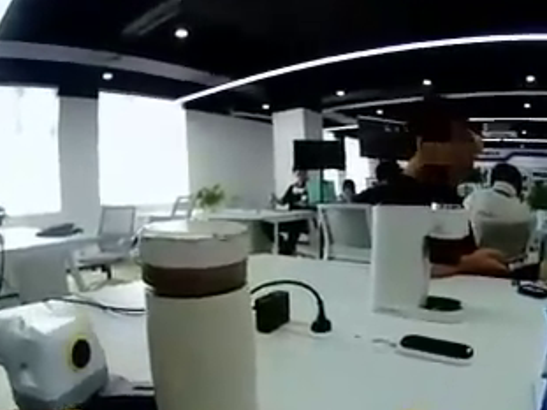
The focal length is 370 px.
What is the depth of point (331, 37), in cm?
382.3
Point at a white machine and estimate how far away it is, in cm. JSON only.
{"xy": [401, 227], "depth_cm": 67.0}
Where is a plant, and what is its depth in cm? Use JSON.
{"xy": [206, 197], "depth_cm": 465.9}
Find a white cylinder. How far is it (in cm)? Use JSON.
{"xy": [196, 263], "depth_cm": 17.6}
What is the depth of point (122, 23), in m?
3.443
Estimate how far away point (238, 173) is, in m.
6.414
